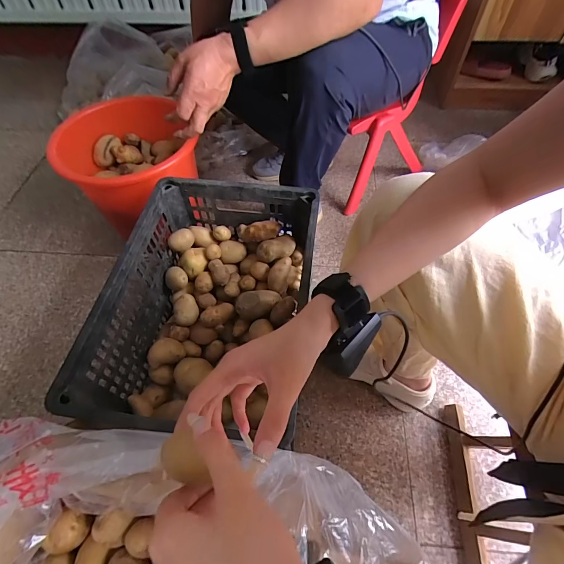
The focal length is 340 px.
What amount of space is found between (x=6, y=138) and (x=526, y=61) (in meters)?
1.966

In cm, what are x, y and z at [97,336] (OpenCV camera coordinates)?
(-29.3, 8.6, 53.3)

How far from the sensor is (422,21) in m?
0.708

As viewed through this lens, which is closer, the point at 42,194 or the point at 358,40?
the point at 358,40

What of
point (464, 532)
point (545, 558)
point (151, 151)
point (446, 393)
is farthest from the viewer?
point (151, 151)

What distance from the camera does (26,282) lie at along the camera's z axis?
0.904 metres

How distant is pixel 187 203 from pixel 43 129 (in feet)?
3.241

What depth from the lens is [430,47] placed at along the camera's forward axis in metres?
0.754

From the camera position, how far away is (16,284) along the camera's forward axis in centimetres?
90.0

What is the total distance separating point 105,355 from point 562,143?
2.080 ft

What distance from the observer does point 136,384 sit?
2.188 ft

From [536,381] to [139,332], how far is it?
2.081 ft

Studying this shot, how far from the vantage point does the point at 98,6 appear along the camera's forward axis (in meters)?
1.392

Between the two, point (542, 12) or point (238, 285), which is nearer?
point (238, 285)

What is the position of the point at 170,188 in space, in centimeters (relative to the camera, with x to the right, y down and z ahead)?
(-23.4, -19.6, 70.2)

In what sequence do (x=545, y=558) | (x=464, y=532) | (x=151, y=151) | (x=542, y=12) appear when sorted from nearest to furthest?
(x=545, y=558)
(x=464, y=532)
(x=151, y=151)
(x=542, y=12)

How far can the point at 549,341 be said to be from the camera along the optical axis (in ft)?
1.258

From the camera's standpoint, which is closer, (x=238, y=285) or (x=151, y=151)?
(x=238, y=285)

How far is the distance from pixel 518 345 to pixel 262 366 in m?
0.312

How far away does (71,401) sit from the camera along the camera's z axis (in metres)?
0.467

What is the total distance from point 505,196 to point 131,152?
0.857 metres

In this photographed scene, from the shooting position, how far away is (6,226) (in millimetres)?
1019

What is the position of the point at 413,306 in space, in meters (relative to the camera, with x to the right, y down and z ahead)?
(0.166, 0.031, 0.421)
